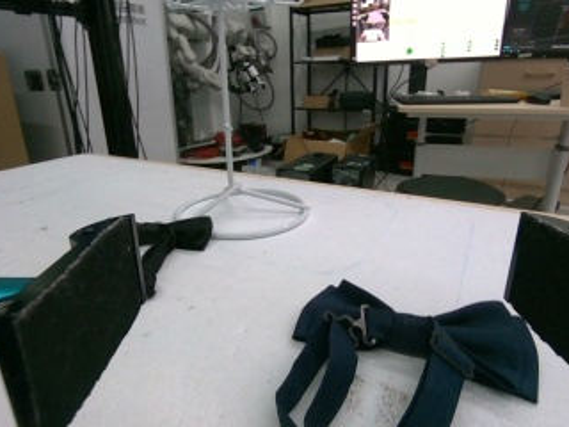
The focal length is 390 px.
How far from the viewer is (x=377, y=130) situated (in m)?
2.83

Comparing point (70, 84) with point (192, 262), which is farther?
point (70, 84)

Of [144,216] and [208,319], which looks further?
[144,216]

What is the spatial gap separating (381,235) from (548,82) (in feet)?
7.43

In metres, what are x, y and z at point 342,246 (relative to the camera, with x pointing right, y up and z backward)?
(0.048, -0.028, -0.326)

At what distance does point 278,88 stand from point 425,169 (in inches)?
78.44

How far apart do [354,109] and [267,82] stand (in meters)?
0.77

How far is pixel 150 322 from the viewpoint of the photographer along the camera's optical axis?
232mm

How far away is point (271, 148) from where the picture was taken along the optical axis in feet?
10.66

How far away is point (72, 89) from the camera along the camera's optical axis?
61.72 inches

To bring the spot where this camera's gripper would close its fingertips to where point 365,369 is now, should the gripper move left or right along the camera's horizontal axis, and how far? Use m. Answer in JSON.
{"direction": "right", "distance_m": 0.032}

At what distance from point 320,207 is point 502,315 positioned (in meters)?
0.23

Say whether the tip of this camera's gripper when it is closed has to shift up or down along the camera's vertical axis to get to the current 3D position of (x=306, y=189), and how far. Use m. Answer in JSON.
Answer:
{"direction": "up", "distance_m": 0.036}

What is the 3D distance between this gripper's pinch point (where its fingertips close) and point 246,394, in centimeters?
10.6

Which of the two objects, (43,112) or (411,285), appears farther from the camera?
(43,112)

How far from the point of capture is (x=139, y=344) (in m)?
0.21

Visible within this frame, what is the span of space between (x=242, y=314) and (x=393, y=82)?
10.221ft

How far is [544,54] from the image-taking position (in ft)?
4.95

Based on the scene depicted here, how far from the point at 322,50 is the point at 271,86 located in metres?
0.52

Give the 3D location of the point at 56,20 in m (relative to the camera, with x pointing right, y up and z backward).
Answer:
(-0.820, 0.693, -1.370)

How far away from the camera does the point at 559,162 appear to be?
1.62m

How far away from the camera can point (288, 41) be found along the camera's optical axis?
3.25 meters

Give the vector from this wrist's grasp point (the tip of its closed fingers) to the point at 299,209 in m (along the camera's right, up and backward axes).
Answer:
(0.007, 0.011, -0.290)

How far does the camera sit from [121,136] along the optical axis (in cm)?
147.0

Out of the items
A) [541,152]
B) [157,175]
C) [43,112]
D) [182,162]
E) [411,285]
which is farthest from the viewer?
[182,162]

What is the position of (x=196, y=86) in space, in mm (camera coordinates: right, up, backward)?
(-672, 971, -2940)

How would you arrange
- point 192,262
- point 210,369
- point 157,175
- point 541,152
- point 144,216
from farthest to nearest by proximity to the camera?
point 541,152 > point 157,175 > point 144,216 > point 192,262 > point 210,369
